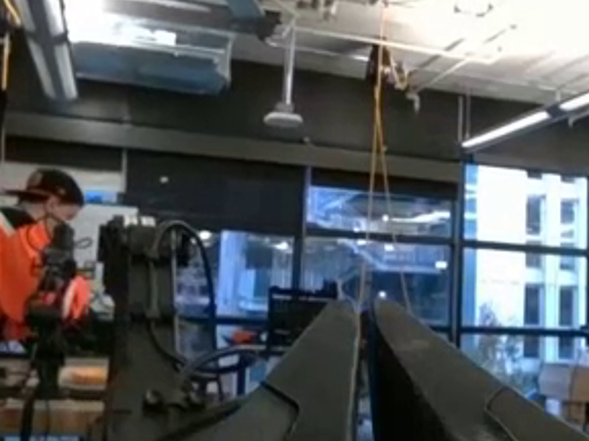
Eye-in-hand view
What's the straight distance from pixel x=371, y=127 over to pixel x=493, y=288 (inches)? Around 63.5 in.
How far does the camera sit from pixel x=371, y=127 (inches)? Around 206.1 in.
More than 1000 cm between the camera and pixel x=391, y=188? no
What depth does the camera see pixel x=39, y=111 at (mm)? 4849 mm, roughly.
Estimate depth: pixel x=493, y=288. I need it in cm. Approximately 523.8 cm.
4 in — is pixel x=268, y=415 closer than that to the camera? yes
